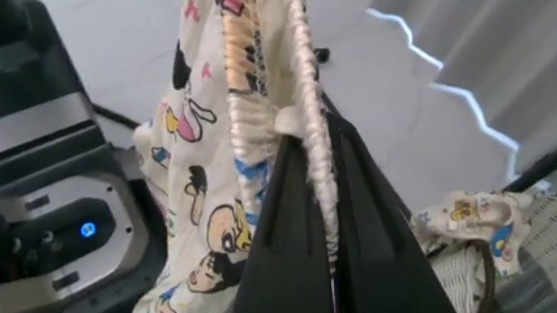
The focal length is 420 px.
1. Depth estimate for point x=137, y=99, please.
116 cm.
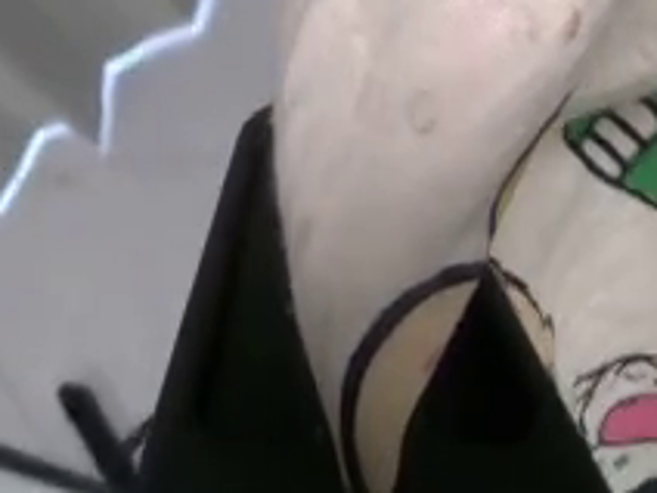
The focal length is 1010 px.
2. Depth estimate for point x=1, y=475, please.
135 cm.
